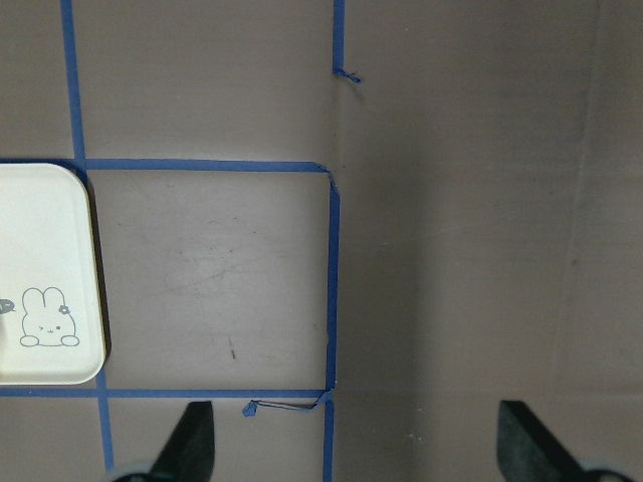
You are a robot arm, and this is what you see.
Point <226, 426> to point <222, 244>, how far?
A: 62 millimeters
B: 111 millimeters
C: 363 millimeters
D: 201 millimeters
Answer:
D
I need the actual distance from point <216, 59> to point <615, 263>, not the on-screen one.
A: 171 millimeters
B: 439 millimeters
C: 274 millimeters
D: 107 millimeters
Answer:
B
please estimate depth for point <216, 59>
A: 420 millimeters
B: 877 millimeters
Answer:
A
Relative to the camera, is point <543, 460> nearer than point <368, 74>?
A: No
B: Yes
Answer:
B
What is the true 3D distance from point <543, 460> to point <368, 74>?
A: 102 millimeters
B: 375 millimeters
C: 196 millimeters
Answer:
B
